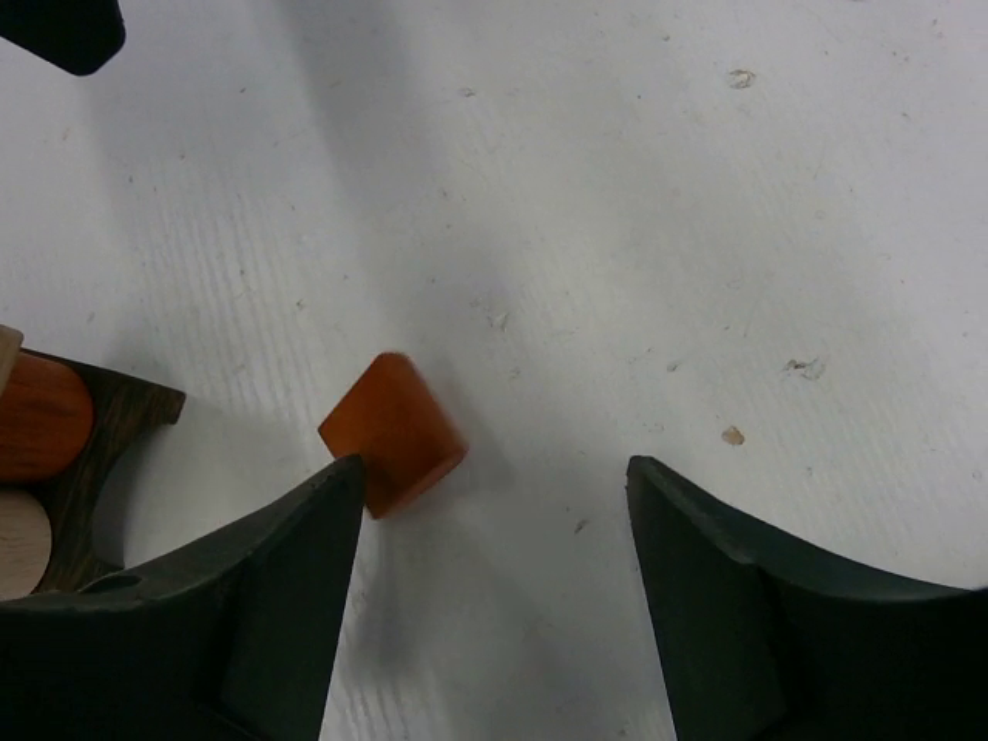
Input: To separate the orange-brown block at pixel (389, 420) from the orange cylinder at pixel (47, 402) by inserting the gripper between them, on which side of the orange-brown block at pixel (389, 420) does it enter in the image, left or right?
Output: left
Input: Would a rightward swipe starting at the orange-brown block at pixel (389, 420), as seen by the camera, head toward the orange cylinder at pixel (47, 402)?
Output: no
